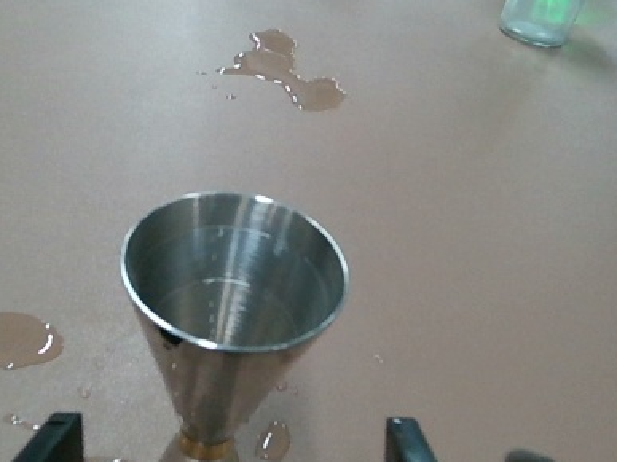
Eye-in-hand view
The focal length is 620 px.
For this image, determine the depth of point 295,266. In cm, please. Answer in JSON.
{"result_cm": 14.5}
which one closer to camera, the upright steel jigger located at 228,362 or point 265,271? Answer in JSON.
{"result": "upright steel jigger located at 228,362"}
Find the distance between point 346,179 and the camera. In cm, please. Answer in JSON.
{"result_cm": 38.2}
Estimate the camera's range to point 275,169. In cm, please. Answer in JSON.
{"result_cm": 37.5}
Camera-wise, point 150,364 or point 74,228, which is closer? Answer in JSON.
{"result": "point 150,364"}
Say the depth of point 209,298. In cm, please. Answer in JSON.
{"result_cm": 15.0}
